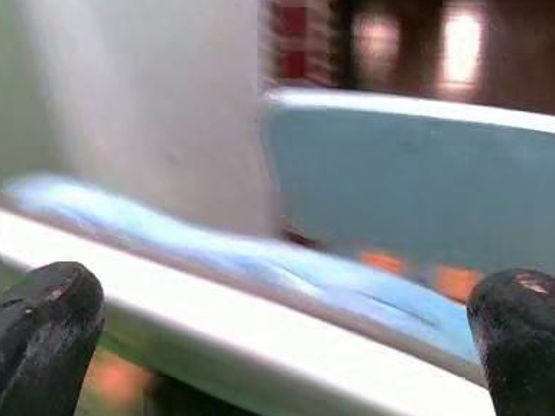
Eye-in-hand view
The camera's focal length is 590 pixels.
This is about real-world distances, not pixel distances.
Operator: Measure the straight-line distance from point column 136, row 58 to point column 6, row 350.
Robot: 0.764 metres
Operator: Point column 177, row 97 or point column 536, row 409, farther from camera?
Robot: Point column 177, row 97
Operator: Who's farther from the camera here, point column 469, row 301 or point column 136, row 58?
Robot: Point column 136, row 58
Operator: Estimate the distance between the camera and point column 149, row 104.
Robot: 0.810 metres
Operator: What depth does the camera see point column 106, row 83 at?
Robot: 0.806 metres
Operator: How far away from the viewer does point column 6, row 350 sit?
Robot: 0.067 metres
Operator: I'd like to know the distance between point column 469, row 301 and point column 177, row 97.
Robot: 0.735 metres
